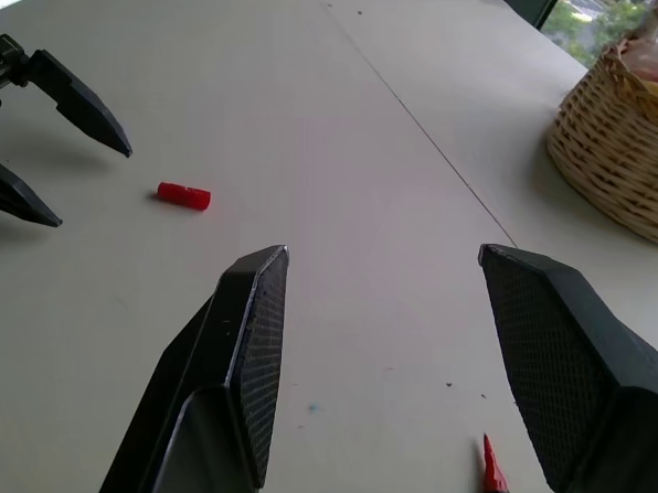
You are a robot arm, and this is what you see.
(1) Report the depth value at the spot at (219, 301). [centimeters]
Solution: 7.3
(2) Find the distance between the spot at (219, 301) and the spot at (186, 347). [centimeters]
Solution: 1.0
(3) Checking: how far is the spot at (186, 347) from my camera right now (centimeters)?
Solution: 6.6
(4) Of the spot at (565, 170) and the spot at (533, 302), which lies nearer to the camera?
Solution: spot at (533, 302)
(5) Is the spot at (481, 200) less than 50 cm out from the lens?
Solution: Yes
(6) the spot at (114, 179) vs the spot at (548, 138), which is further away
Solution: spot at (548, 138)
